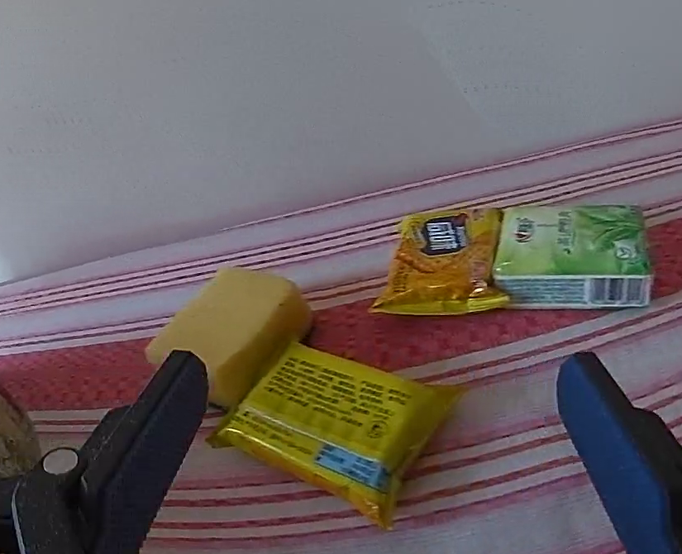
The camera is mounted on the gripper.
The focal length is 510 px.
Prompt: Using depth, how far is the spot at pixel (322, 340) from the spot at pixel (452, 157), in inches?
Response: about 6.8 in

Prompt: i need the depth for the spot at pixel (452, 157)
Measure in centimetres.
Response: about 33.9 cm

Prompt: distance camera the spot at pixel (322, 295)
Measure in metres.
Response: about 0.264 m

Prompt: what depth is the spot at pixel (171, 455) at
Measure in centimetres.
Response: about 9.6 cm

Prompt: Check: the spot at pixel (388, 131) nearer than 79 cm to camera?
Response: yes

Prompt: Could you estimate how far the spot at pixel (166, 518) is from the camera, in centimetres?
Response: about 17.7 cm

